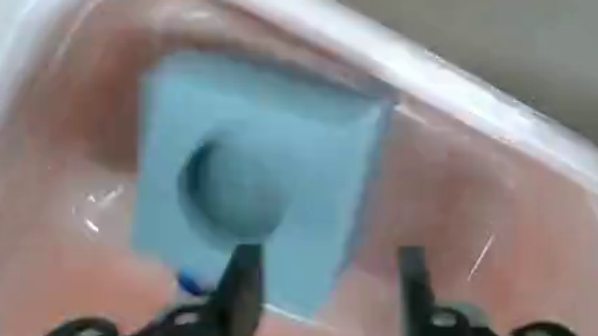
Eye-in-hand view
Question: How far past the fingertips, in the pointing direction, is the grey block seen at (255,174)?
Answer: Estimated 5 inches.

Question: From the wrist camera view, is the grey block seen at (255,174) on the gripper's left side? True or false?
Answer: True.

